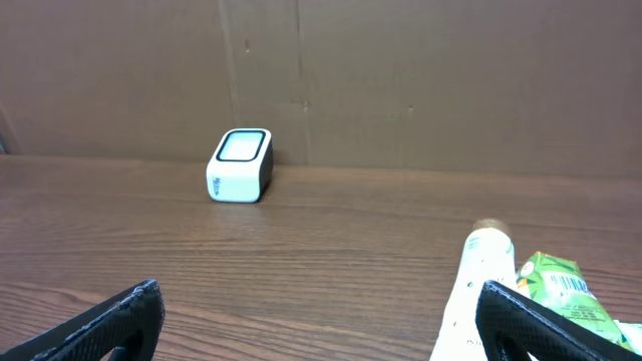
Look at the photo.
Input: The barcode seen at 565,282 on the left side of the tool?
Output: No.
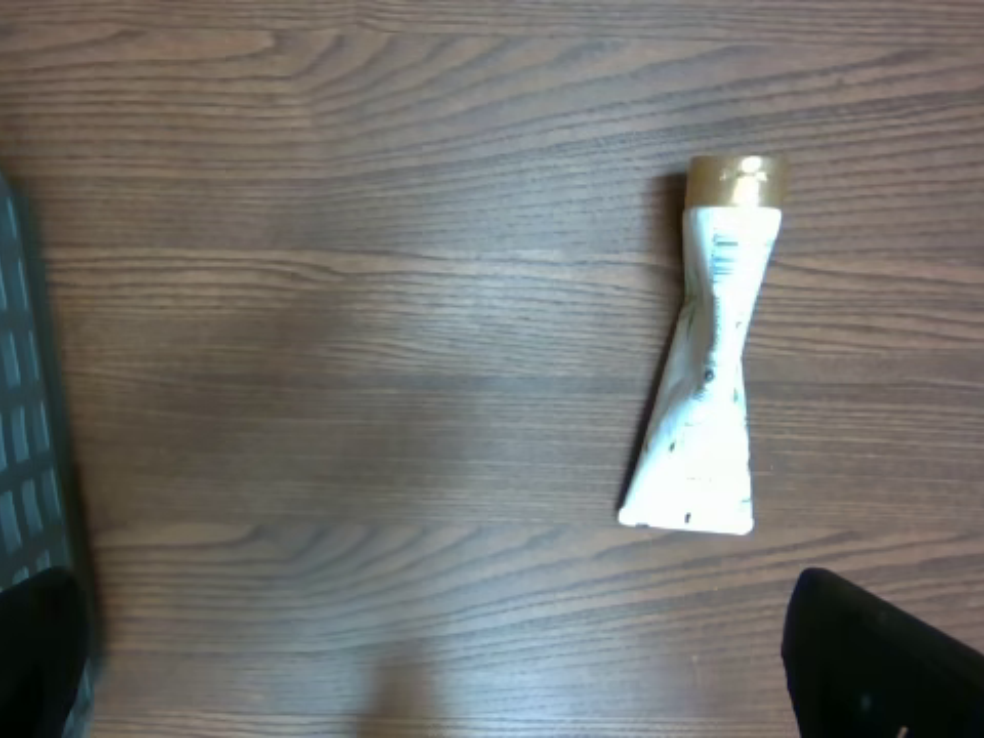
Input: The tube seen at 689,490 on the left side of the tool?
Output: No.
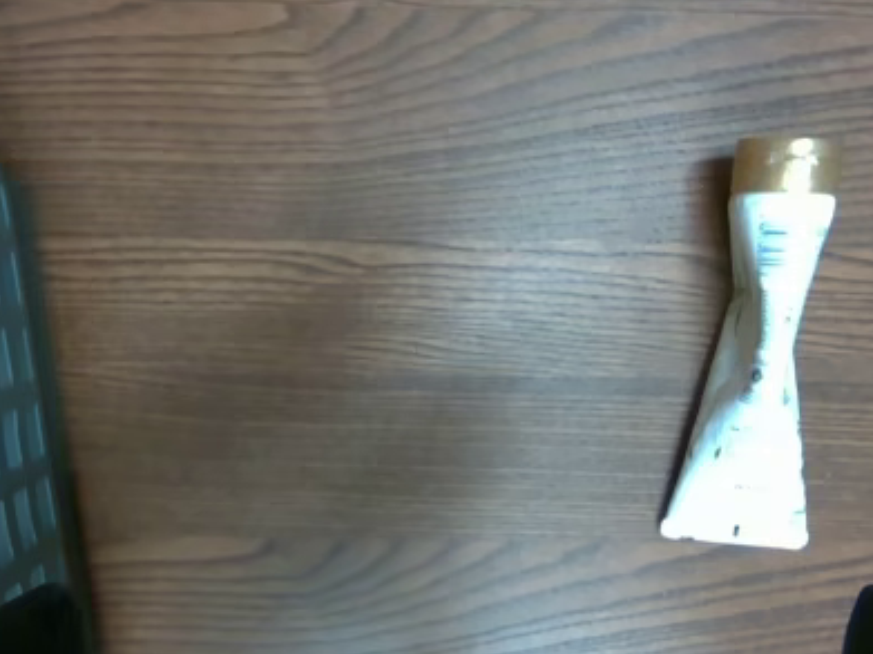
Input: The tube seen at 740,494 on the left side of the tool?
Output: No.
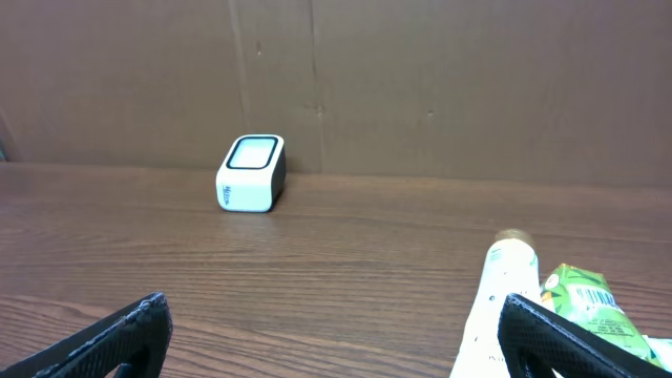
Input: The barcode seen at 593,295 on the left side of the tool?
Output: No.
